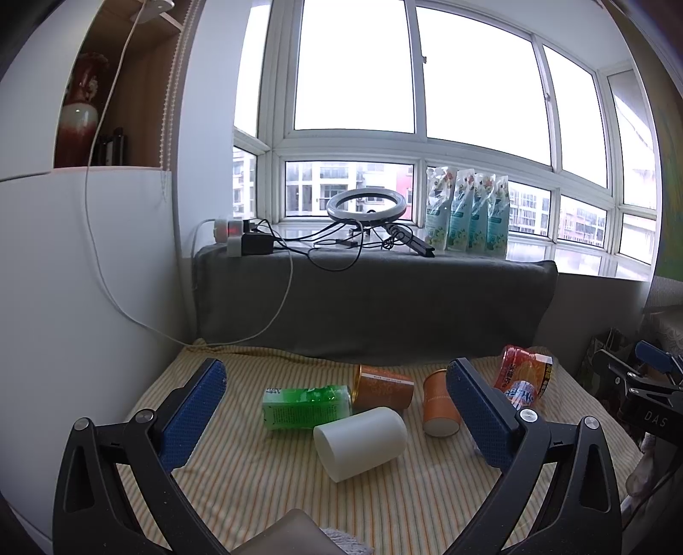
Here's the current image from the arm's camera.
Kindly provide the distance between the grey cushion at (376, 308) and the striped cloth at (255, 490). [inches] Return JSON.
Answer:
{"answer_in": 15.1}
For the striped cloth at (255, 490) and the green bottle at (305, 405), which is farther from the camera? Return JSON.
Answer:
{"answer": "green bottle"}
Going by depth from the camera, is the white cup at (361, 442) the nearer one relative to the spot at pixel (327, 166)? Return JSON.
Answer:
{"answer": true}
How far back from the lens is the spot at pixel (406, 195)? [inches] Return JSON.
Answer:
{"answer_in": 47.6}
Is the grey cushion at (376, 308) located more distant from the camera compared to the spot at pixel (250, 217)? Return JSON.
Answer:
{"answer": false}
